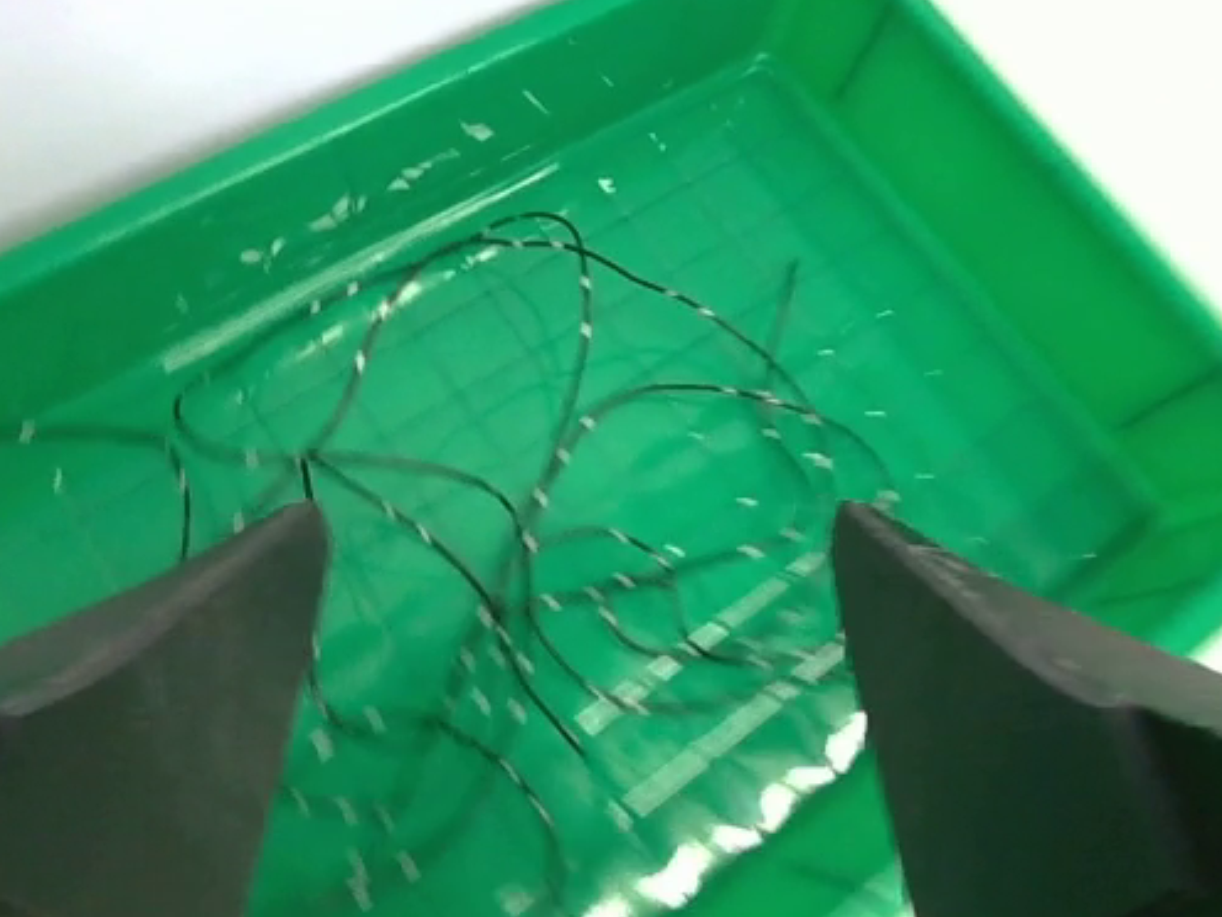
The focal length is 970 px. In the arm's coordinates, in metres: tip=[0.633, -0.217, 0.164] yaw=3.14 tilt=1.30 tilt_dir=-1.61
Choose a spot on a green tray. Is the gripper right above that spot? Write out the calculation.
Green tray: pixel (587, 767)
Going straight down, the gripper lands at: (500, 672)
Gap right in the image ≈ 0.024 m
Gap up in the image ≈ -0.025 m
Image right, in the arm's axes = (cos(yaw), sin(yaw)) = (cos(3.14), sin(3.14)) = (-1.000, 0.002)
Image up, in the arm's axes = (-sin(yaw), cos(yaw)) = (-0.002, -1.000)
Move = gap right × image right + gap up × image up = 0.024 × (-1.000, 0.002) + (-0.025) × (-0.002, -1.000) = (-0.024, 0.025) m
New position = tip + move = (0.633, -0.217) + (-0.024, 0.025) = (0.609, -0.192) m
Distance to move = √((-0.024)² + 0.025²) = 0.035 m
Lined up (within 0.02 m)? 0.035 ≥ 0.02, so no
